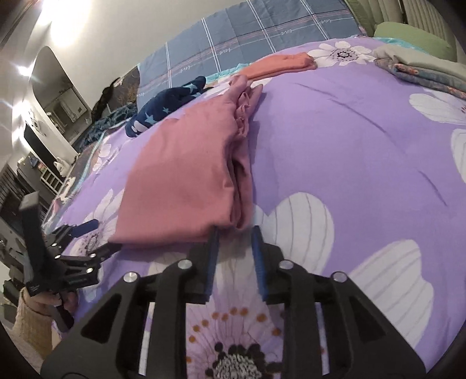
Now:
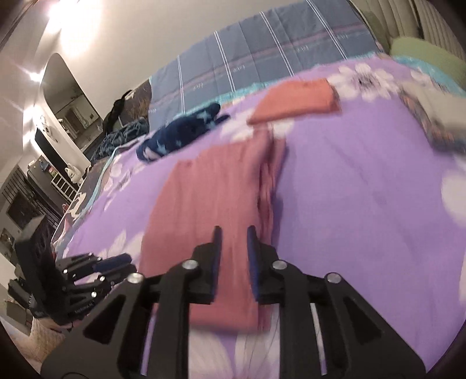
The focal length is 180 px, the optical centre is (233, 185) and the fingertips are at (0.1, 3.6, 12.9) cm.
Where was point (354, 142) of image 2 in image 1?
[323, 80]
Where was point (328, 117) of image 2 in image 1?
[302, 70]
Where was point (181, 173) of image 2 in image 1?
[167, 128]
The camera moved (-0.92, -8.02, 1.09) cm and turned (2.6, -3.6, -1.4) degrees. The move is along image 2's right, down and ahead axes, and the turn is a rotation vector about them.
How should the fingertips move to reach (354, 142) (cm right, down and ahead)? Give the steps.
Same point in image 1: (323, 80)
Lens distortion: too large to triangulate
Depth by eye ≈ 18.8 cm
Right of the camera ≈ 15.5 cm
Down from the camera ≈ -5.6 cm
From the fingertips = (right, down, depth) − fingertips = (15.5, -5.6, 18.8) − (0.1, 3.6, 12.9) = (15.4, -9.2, 5.9) cm
Between the fingers? no
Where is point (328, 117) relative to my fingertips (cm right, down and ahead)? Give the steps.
Same point in image 1: (302, 70)
Lens distortion: too large to triangulate
Depth by eye ≈ 25.6 cm
Right of the camera ≈ 16.1 cm
Down from the camera ≈ -11.4 cm
From the fingertips = (right, down, depth) − fingertips = (16.1, -11.4, 25.6) − (0.1, 3.6, 12.9) = (16.0, -15.0, 12.7) cm
Between the fingers? no
